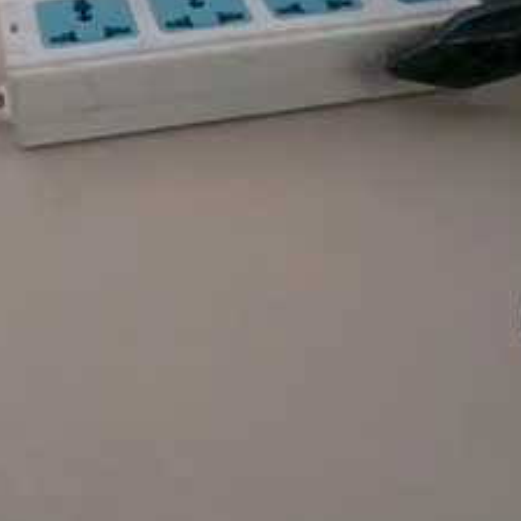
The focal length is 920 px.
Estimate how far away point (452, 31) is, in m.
0.320
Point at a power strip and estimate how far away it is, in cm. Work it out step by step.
Pixel: (212, 45)
Edges: (8, 72), (453, 14)
Apparent size = √((453 − 8)² + (72 − 14)²) = 449 px
Actual size ≈ 16.1 cm
Distance = focal length × actual size ÷ apparent size = 920 × 16.1 ÷ 449 = 33.0 cm
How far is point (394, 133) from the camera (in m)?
0.336
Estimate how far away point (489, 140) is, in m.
0.330
